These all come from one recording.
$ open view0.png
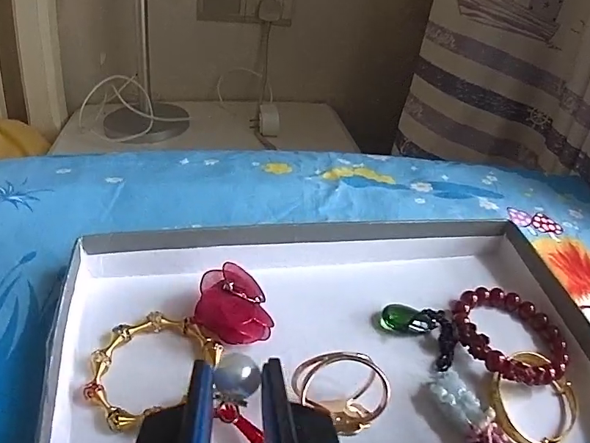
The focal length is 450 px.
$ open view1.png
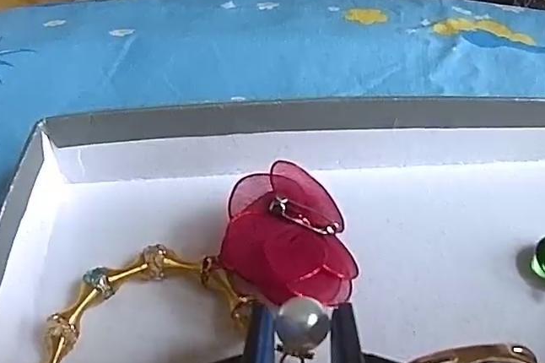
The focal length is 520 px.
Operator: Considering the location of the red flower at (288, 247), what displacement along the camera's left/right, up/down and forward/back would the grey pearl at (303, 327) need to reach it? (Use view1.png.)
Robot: 4 millimeters to the left; 17 millimeters up; 20 millimeters forward
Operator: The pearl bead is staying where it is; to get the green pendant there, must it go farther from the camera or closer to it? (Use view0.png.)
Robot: closer
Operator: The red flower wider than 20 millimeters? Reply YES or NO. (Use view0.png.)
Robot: YES
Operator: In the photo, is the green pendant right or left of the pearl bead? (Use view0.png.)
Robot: right
